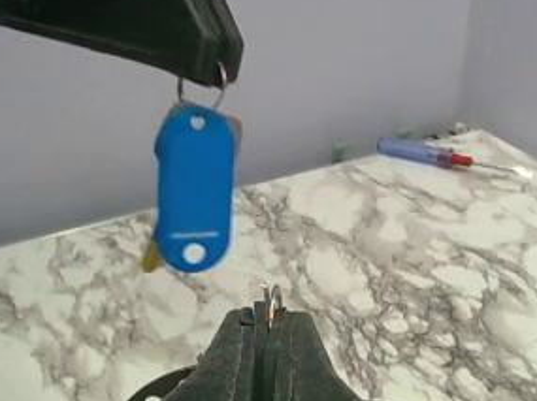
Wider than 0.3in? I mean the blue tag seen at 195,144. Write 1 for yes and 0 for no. 1
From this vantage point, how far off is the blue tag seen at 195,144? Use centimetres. 20.8cm, roughly.
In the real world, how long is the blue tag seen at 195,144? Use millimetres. That's around 47mm.
